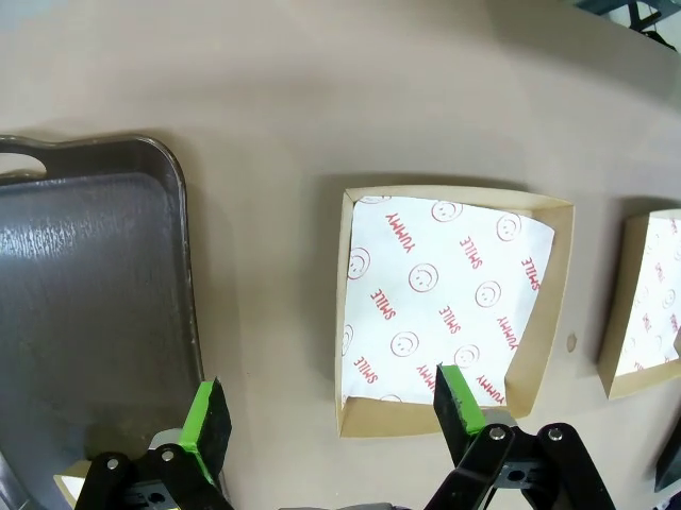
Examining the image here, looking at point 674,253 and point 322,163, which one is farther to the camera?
point 674,253

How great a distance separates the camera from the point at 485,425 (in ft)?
0.32

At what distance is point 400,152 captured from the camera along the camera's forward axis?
0.20 meters

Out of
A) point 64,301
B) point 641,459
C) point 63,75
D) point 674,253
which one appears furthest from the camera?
point 641,459

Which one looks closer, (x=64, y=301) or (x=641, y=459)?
(x=64, y=301)

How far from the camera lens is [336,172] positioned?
0.20 metres

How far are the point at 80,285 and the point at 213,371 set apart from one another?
10.2 centimetres

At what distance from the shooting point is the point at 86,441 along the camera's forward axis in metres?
0.23

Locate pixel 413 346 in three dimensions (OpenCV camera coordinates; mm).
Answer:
(46, 54, 233)

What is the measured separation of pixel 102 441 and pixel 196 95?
0.26 m

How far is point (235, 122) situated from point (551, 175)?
0.626 feet

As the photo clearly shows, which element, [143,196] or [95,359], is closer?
[143,196]

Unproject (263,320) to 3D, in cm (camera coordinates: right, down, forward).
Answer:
(-4.5, 3.6, 22.1)

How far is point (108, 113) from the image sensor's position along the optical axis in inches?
7.21

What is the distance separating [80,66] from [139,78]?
0.05 meters

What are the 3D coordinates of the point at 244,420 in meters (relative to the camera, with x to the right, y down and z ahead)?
(-0.065, 0.108, 0.239)

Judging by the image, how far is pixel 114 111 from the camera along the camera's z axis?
0.18 m

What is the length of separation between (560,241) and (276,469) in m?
0.25

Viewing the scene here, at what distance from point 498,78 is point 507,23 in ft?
0.13

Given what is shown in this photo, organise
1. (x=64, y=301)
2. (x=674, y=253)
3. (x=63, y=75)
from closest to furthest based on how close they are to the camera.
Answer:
1. (x=63, y=75)
2. (x=64, y=301)
3. (x=674, y=253)

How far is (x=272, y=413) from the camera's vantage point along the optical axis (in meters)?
0.24

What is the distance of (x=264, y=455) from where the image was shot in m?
0.25

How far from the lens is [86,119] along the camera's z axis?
0.598ft
